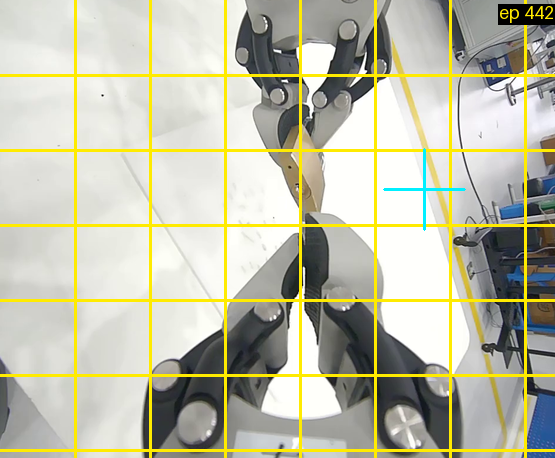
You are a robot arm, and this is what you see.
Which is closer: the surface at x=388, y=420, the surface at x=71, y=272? the surface at x=388, y=420
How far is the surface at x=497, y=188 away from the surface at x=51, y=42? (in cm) 363.9 cm
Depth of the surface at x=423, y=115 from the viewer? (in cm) 207.0 cm
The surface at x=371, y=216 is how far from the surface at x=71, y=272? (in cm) 35.8 cm
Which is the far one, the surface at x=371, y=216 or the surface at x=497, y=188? the surface at x=497, y=188
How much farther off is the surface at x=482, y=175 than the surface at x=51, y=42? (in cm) 240.7 cm
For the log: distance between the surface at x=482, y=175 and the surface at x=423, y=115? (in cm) 111.3 cm
